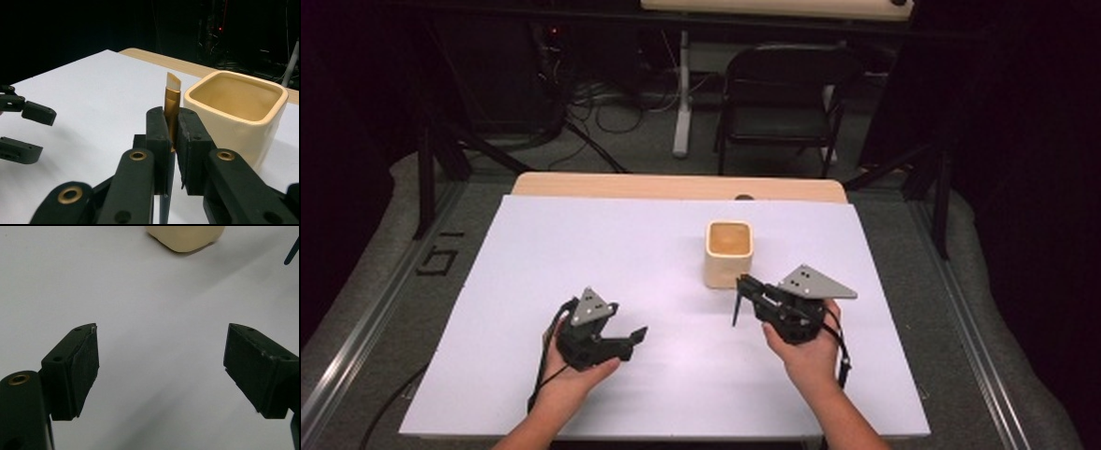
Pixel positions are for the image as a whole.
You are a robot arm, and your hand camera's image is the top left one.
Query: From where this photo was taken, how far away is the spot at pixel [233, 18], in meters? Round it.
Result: 1.81 meters
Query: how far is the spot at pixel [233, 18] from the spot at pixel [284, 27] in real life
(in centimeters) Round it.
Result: 43 centimeters
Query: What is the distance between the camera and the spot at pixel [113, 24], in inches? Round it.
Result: 57 inches
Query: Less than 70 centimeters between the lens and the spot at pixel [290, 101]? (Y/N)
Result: Y
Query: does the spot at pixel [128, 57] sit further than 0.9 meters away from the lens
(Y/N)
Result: N
